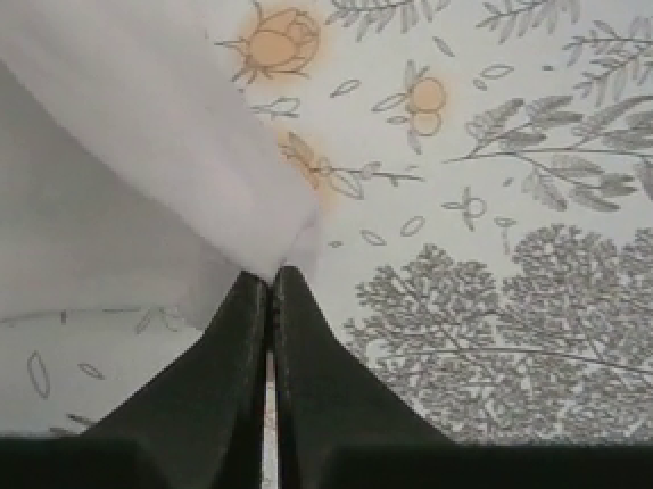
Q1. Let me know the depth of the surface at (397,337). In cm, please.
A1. 26.7

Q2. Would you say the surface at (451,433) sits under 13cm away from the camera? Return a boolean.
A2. False

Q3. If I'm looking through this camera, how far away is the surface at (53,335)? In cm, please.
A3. 23.6

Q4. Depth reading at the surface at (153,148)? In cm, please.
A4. 17.9

